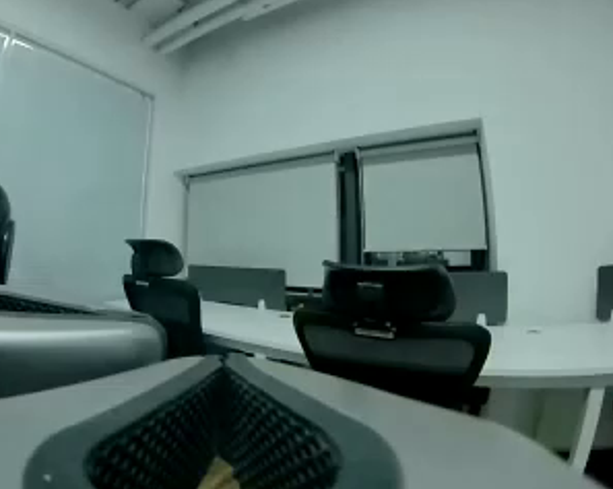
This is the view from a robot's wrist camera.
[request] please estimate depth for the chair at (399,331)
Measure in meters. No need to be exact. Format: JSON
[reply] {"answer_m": 0.7}
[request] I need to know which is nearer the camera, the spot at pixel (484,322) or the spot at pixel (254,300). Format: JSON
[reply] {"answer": "spot at pixel (484,322)"}
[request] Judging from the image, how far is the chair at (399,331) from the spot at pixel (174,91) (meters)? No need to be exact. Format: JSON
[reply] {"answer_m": 2.5}
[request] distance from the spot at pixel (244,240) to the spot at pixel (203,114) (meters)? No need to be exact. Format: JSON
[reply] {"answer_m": 1.0}
